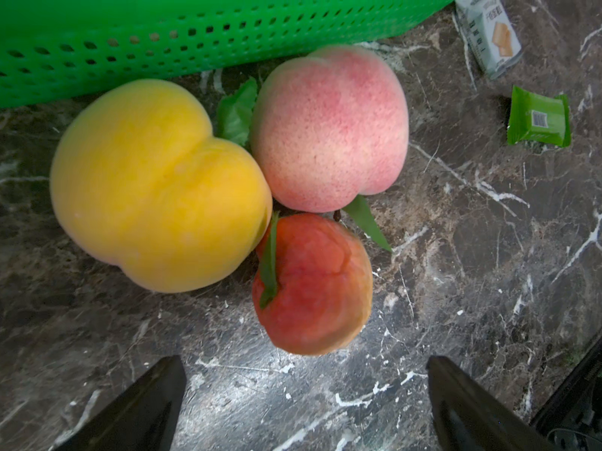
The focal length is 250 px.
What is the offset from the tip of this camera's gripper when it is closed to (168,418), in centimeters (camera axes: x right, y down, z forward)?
(-4.6, 1.1, -0.9)

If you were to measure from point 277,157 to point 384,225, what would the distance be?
4.73 inches

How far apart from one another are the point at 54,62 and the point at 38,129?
0.174 ft

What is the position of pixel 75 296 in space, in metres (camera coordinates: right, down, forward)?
(-0.119, 0.035, 0.135)

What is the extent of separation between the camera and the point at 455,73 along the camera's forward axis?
23.5 cm

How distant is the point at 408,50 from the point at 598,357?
15.36 inches

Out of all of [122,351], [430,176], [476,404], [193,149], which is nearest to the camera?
[476,404]

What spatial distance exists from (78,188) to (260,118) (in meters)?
0.072

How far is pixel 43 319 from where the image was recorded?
0.130 meters

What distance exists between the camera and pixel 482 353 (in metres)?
0.236

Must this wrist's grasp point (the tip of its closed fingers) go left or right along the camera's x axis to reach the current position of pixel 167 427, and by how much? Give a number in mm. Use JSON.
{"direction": "left", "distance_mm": 46}

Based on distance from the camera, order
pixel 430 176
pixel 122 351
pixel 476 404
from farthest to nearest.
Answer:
pixel 430 176 > pixel 122 351 > pixel 476 404

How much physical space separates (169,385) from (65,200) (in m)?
0.067

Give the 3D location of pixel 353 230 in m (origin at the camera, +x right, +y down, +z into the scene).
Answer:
(0.041, 0.003, 0.194)

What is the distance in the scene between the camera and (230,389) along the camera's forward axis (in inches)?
6.28

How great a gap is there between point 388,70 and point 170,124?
98mm

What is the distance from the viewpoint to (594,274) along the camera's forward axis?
0.303 meters

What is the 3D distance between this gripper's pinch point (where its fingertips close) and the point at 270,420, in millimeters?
103

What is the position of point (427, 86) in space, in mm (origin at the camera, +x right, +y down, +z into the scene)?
(113, -115, 223)

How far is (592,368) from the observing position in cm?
28.5

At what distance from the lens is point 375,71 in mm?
111

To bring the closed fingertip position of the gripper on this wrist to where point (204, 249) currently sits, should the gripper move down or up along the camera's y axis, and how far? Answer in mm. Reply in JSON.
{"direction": "up", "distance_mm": 42}

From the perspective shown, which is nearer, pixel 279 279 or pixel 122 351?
pixel 279 279

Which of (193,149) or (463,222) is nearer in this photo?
(193,149)

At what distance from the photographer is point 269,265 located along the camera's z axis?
0.113 metres

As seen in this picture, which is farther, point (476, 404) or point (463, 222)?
point (463, 222)

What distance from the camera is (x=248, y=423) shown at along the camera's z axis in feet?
0.533
